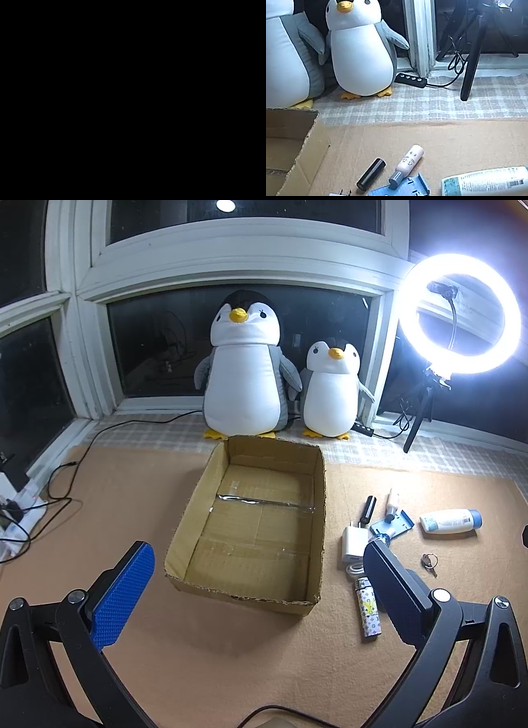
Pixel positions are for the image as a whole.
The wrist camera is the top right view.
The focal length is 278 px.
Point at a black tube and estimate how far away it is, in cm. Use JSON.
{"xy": [370, 174], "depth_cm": 37.9}
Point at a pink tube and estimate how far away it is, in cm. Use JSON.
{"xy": [408, 164], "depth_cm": 38.2}
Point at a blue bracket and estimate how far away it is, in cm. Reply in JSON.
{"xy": [403, 192], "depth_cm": 36.4}
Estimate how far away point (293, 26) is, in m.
0.47
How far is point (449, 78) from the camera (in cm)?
57.7
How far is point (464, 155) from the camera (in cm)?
40.9
